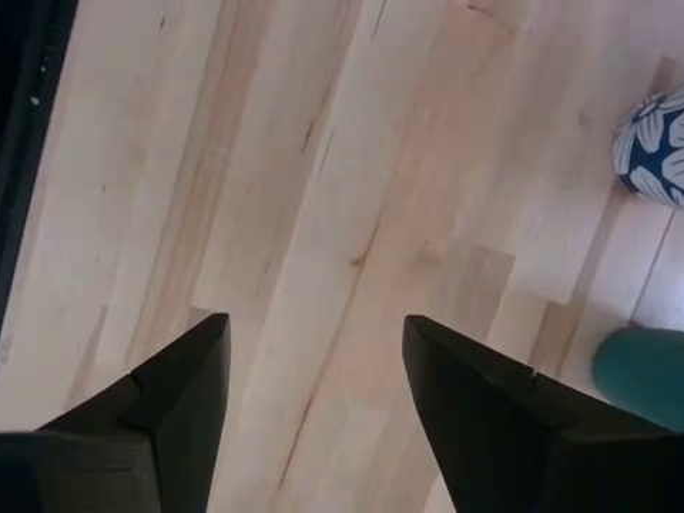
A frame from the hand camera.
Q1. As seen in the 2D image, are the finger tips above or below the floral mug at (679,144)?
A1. below

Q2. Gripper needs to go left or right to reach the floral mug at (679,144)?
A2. right

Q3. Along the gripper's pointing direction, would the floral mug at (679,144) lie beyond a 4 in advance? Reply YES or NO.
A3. YES

